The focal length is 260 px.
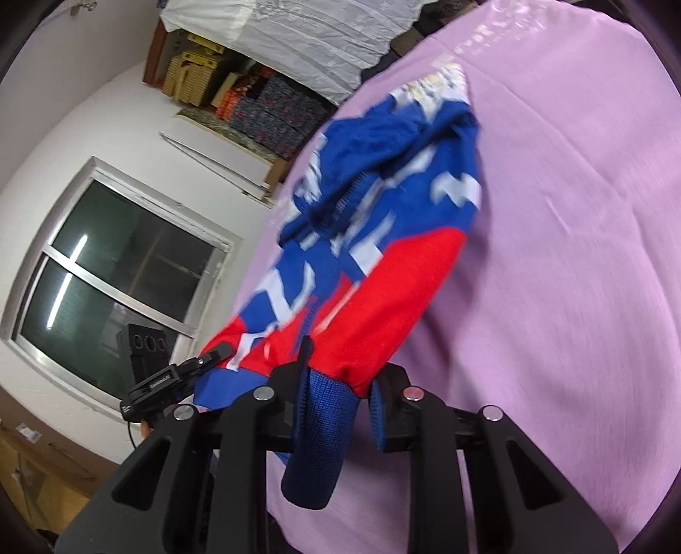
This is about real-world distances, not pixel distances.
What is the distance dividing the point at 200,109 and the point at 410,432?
1.990 metres

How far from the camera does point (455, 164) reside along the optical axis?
173 millimetres

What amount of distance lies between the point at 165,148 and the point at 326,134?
4.729ft

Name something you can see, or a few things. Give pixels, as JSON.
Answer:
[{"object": "dark window", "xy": [114, 277]}]

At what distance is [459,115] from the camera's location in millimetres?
178

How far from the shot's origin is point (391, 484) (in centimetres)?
10.9

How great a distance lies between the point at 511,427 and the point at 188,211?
62.23 inches

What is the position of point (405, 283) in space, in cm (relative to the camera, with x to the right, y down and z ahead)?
(2.8, 0.2, 10.4)

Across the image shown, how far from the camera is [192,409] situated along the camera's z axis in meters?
0.065

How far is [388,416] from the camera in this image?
71 millimetres

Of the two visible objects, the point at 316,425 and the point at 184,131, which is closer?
the point at 316,425

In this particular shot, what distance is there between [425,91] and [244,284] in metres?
0.549

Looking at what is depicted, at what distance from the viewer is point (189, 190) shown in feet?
4.216

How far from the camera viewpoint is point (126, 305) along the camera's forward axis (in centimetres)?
102.0

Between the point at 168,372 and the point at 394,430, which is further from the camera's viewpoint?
the point at 168,372

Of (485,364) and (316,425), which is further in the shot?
(485,364)

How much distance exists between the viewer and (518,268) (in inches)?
4.39

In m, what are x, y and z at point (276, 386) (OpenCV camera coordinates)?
(-0.022, 0.038, 0.086)
